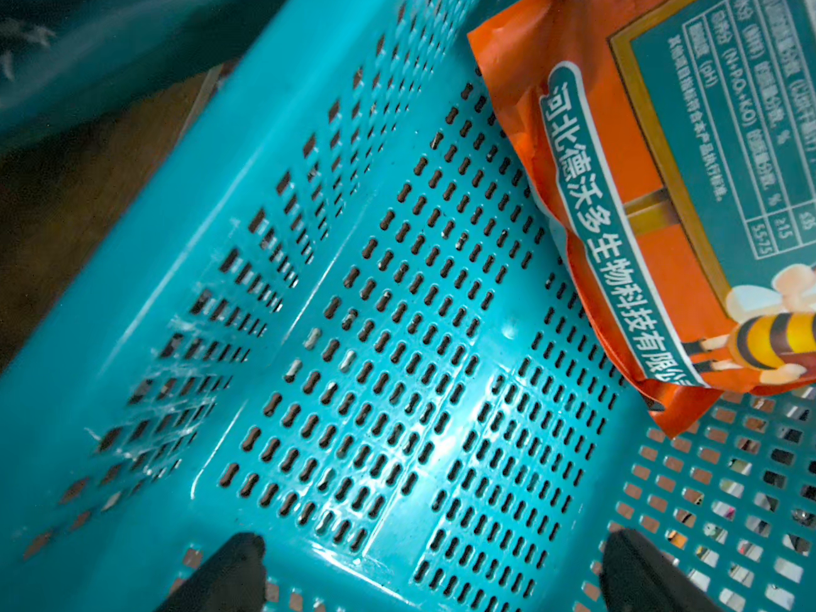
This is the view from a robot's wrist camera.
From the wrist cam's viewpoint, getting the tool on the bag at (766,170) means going up.
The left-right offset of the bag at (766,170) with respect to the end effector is 105 mm right.
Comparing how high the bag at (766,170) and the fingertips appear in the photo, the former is higher.
